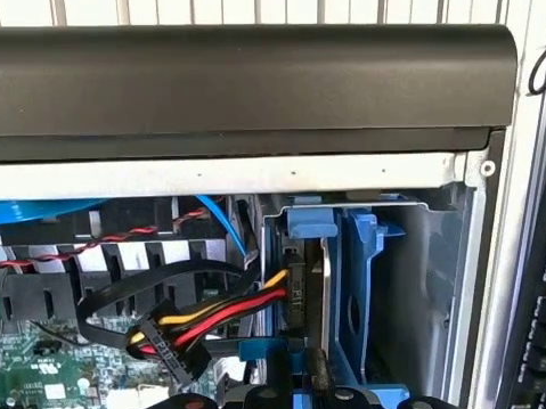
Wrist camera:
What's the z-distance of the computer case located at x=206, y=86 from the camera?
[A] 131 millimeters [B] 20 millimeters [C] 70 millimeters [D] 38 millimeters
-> A
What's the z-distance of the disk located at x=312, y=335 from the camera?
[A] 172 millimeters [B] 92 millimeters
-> A
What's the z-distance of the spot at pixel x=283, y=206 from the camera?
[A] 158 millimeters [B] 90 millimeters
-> A
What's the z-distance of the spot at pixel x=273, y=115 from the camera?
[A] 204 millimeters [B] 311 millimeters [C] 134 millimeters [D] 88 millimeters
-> C
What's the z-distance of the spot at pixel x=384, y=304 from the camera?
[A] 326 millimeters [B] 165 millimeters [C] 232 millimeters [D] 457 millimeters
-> C
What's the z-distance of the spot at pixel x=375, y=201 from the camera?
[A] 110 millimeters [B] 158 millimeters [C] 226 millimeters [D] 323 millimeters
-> B
